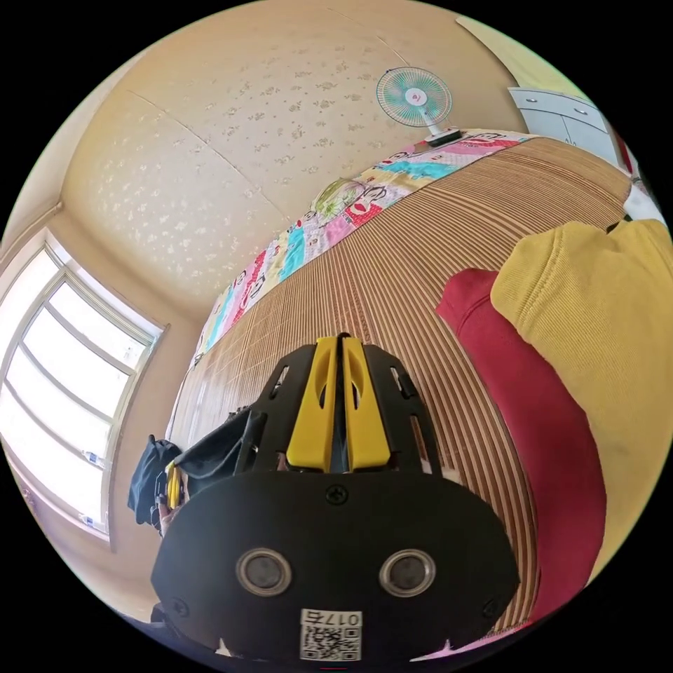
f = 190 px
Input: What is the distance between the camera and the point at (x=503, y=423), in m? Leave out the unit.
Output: 0.141
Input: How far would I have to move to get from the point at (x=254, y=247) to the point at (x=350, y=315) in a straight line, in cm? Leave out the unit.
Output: 134.7
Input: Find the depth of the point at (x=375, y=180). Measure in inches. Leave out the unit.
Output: 30.1
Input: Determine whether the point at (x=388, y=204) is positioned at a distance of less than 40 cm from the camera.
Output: No
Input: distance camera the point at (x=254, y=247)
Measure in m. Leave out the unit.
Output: 1.329
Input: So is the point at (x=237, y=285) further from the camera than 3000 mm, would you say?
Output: No
